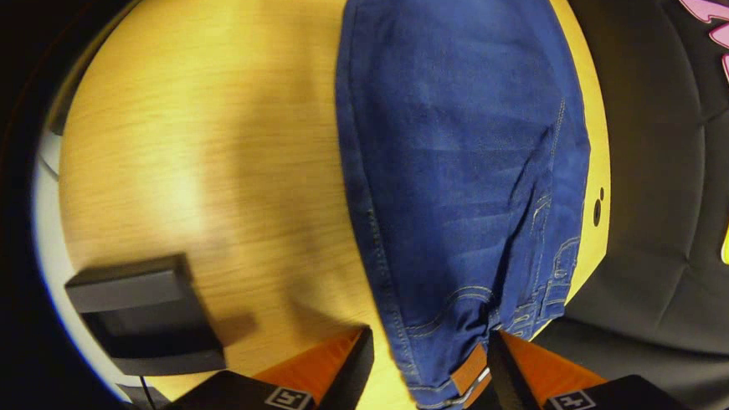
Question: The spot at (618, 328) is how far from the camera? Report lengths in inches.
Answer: 14 inches

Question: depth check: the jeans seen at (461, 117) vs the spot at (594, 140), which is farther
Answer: The spot at (594, 140)

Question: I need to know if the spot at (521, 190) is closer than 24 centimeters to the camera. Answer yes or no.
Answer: Yes

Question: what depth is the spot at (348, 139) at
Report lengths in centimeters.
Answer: 11 centimeters

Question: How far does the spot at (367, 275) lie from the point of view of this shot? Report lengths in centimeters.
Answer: 12 centimeters

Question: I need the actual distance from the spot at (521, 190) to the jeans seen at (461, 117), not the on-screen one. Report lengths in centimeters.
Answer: 7 centimeters

